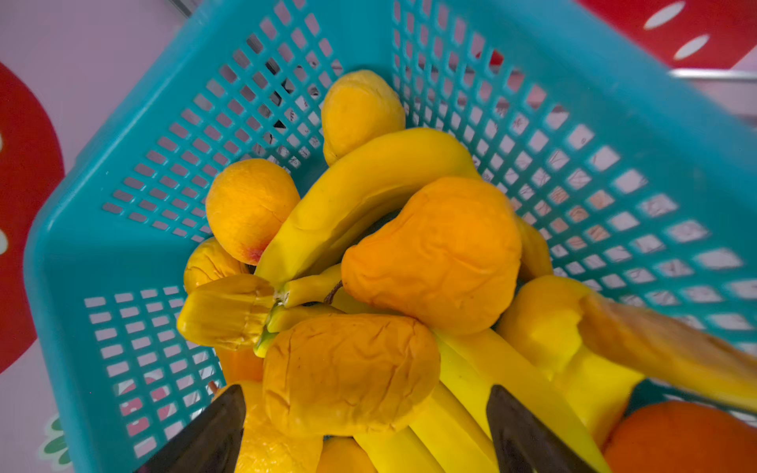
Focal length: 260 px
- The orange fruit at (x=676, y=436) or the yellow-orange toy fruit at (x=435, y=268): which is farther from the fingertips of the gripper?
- The orange fruit.
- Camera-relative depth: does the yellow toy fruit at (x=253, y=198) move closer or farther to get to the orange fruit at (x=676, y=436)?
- Closer.
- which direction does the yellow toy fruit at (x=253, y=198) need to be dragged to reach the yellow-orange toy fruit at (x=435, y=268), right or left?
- Right.
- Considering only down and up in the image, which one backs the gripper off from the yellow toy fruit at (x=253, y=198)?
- Down.
